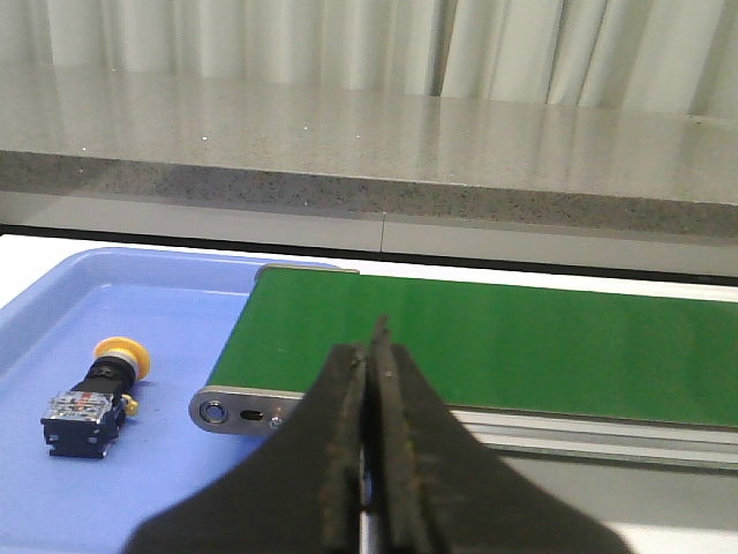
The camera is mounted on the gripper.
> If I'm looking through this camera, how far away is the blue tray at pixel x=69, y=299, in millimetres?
490
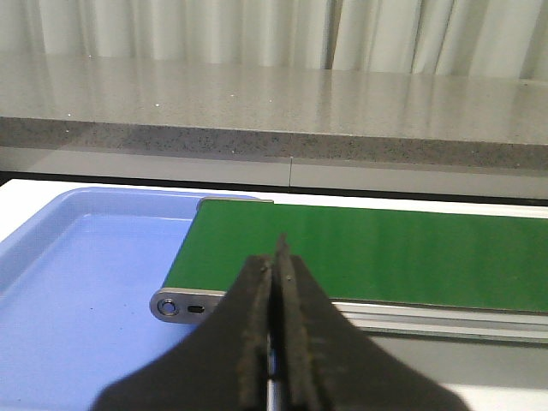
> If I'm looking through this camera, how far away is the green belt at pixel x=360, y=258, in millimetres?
359
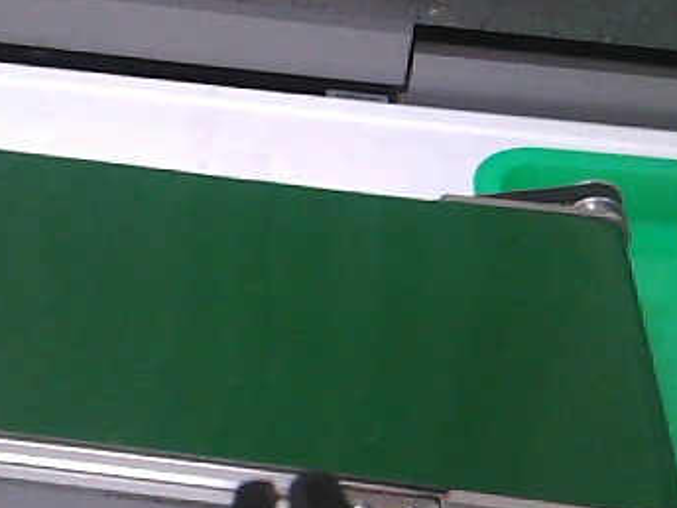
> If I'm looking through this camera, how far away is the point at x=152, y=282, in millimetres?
361
